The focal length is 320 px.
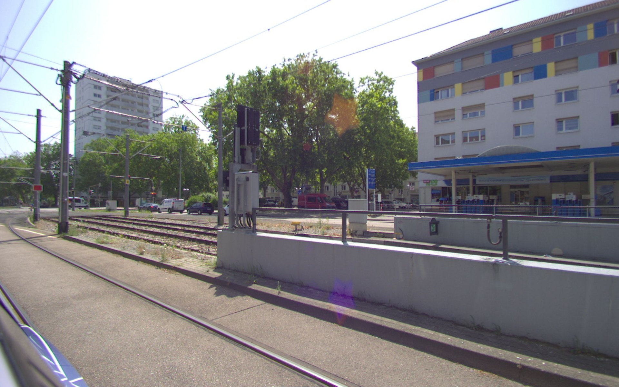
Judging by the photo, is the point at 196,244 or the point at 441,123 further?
the point at 441,123

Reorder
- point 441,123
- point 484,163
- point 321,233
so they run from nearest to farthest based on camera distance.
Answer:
point 321,233 < point 484,163 < point 441,123

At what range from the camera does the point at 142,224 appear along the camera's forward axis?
76.6 feet

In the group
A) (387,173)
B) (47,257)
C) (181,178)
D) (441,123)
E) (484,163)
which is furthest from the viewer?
(181,178)

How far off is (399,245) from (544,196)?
29910 mm

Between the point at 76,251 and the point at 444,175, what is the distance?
111ft

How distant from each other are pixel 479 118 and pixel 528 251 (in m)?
31.6

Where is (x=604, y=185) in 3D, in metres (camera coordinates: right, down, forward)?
(27.76, -0.59, 29.72)

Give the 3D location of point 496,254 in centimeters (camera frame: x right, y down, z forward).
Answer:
(565, 178, 947)

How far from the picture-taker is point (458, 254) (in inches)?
399

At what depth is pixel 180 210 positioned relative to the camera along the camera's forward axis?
4271cm

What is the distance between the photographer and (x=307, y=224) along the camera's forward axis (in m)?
15.9

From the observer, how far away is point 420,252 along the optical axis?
35.6 ft

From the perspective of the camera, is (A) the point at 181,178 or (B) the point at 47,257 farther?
(A) the point at 181,178

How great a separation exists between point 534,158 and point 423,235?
60.3 ft

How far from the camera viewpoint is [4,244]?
10716 millimetres

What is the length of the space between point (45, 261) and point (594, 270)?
13514mm

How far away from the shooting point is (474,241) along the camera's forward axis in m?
10.5

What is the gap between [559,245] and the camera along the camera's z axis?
9078 mm

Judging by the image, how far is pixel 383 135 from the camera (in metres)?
45.9

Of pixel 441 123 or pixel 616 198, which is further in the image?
pixel 441 123

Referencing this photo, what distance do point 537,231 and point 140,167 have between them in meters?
72.3

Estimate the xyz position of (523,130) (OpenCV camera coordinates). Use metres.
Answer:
(23.30, -6.39, 34.22)
